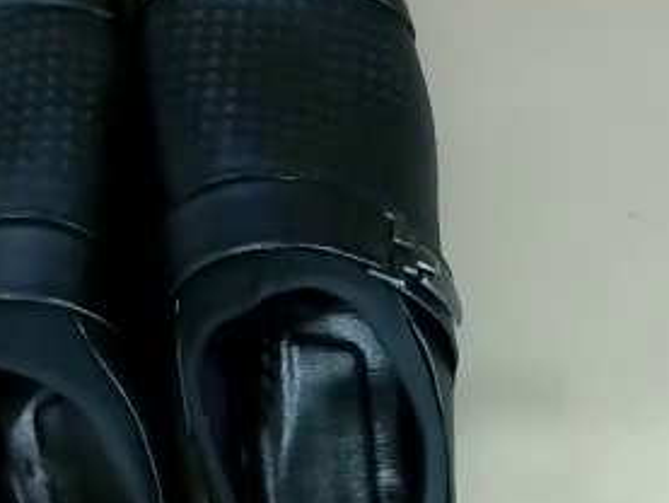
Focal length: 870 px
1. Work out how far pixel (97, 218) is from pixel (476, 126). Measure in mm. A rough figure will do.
138
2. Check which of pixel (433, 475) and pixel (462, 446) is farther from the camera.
pixel (462, 446)
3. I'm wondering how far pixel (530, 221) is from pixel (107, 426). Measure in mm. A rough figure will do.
166
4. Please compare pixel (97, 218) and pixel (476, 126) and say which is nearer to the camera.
pixel (97, 218)
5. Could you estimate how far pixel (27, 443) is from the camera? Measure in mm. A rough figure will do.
229
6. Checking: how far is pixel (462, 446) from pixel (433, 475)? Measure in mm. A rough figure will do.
88
